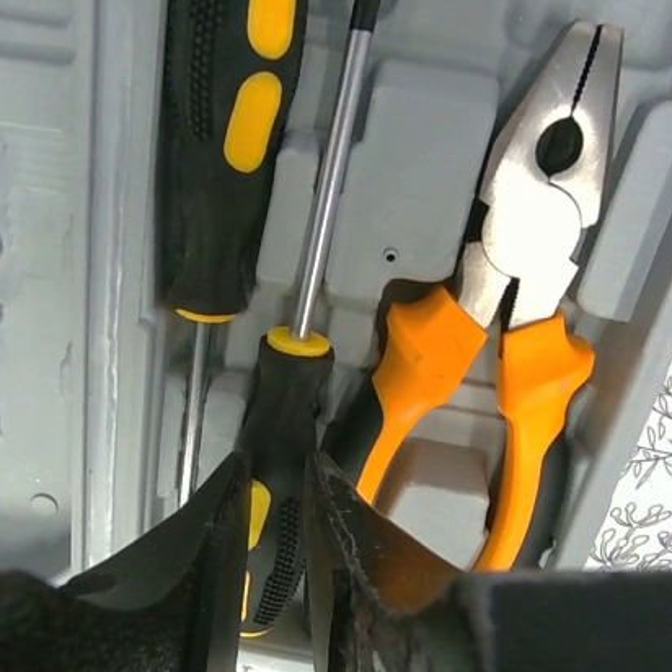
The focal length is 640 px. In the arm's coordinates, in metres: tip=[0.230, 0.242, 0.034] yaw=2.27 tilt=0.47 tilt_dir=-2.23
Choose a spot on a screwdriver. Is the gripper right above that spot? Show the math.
Screwdriver: at (294, 361)
Where the gripper would land: (279, 450)
Offset right in the picture ≈ 0.003 m
Offset up in the picture ≈ 0.022 m
Picture right, in the arm's axes = (cos(yaw), sin(yaw)) = (cos(2.27), sin(2.27)) = (-0.644, 0.765)
Picture up, in the arm's axes = (-sin(yaw), cos(yaw)) = (-0.765, -0.644)
Move = offset right × picture right + offset up × picture up = 0.003 × (-0.644, 0.765) + 0.022 × (-0.765, -0.644) = (-0.019, -0.012) m
New position = tip + move = (0.230, 0.242) + (-0.019, -0.012) = (0.211, 0.230) m
Distance to move = √((-0.019)² + (-0.012)²) = 0.022 m
Lined up (within 0.02 m)? 0.022 ≥ 0.02, so no
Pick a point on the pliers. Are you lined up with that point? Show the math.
Pliers: at (540, 190)
Where the gripper would land: (279, 450)
Offset right in the picture ≈ 0.054 m
Offset up in the picture ≈ 0.060 m
Picture right, in the arm's axes = (cos(yaw), sin(yaw)) = (cos(2.27), sin(2.27)) = (-0.644, 0.765)
Picture up, in the arm's axes = (-sin(yaw), cos(yaw)) = (-0.765, -0.644)
Move = offset right × picture right + offset up × picture up = 0.054 × (-0.644, 0.765) + 0.060 × (-0.765, -0.644) = (-0.081, 0.003) m
New position = tip + move = (0.230, 0.242) + (-0.081, 0.003) = (0.149, 0.245) m
Distance to move = √((-0.081)² + 0.003²) = 0.081 m
Lined up (within 0.02 m)? 0.081 ≥ 0.02, so no
